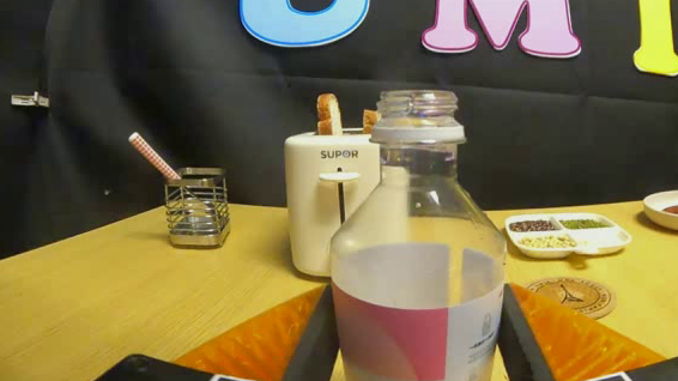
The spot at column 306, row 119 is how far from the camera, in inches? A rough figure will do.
~28 inches
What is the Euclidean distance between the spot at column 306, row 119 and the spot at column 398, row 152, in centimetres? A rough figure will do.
~62 centimetres
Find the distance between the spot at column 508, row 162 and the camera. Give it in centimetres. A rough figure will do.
~71 centimetres
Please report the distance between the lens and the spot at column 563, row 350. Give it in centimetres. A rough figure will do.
~9 centimetres
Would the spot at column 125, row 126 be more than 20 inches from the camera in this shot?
yes
